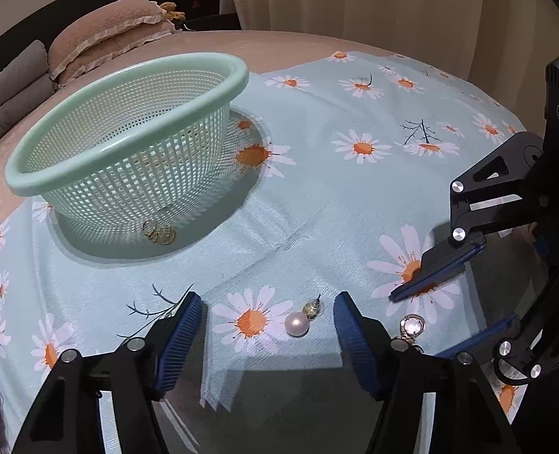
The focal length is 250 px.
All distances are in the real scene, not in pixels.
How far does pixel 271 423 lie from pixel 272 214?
0.12 m

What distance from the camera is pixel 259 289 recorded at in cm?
12.9

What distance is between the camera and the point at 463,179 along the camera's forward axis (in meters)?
0.11

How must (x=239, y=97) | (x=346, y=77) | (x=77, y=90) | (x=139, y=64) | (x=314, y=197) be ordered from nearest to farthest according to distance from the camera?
(x=314, y=197), (x=139, y=64), (x=239, y=97), (x=346, y=77), (x=77, y=90)

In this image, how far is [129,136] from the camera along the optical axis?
86 millimetres

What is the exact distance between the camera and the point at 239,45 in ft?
1.53

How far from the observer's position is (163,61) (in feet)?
0.64

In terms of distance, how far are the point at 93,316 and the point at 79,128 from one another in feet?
0.66

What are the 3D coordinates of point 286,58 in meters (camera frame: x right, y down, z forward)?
(0.017, -0.306, 0.371)

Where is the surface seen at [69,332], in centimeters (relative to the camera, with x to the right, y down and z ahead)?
(-12.9, 6.5, 10.0)

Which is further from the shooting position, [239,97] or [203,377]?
[239,97]

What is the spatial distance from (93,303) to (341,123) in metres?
0.26

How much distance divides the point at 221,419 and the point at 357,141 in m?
0.23

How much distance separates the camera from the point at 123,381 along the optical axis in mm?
52

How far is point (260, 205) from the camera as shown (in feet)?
0.54

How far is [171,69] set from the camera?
0.662ft

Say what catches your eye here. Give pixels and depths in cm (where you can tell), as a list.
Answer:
- mint mesh basket (27, 177)
- pearl earring (295, 325): 11.3 cm
